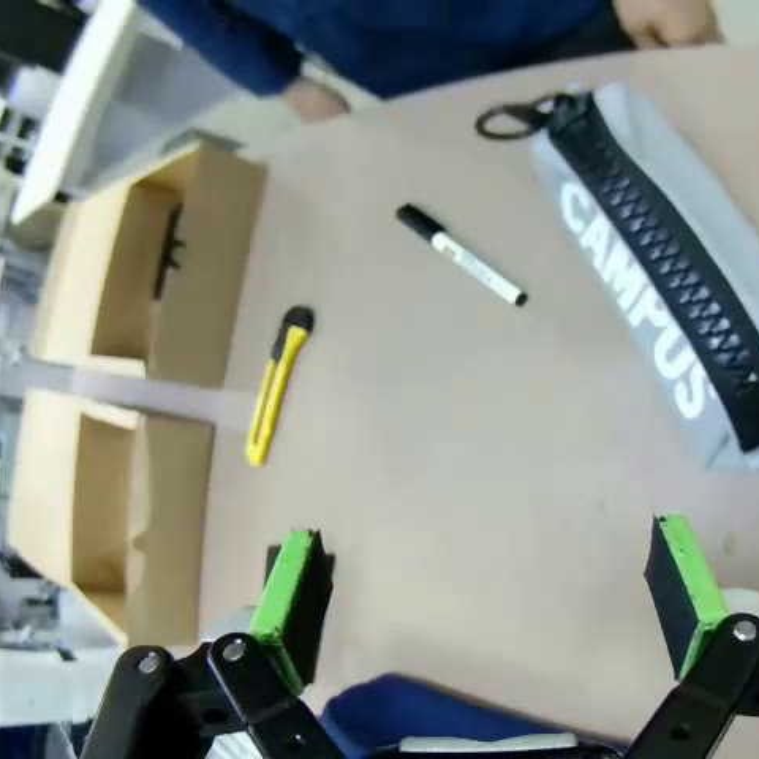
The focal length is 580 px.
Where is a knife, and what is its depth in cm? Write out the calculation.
Position in the image: (277, 385)
Edge pixels: (249, 460), (303, 306)
Size in pixels = √((303 - 249)² + (460 - 306)²) = 163 px
Actual size ≈ 14.7 cm
Distance = focal length × actual size / size in pixels = 580 × 14.7 / 163 = 52.3 cm
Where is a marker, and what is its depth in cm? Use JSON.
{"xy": [462, 255], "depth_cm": 39.6}
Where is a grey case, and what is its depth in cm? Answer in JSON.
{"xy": [682, 285], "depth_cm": 22.6}
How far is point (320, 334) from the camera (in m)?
0.48
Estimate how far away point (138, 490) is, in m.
0.49
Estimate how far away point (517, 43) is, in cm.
44.0
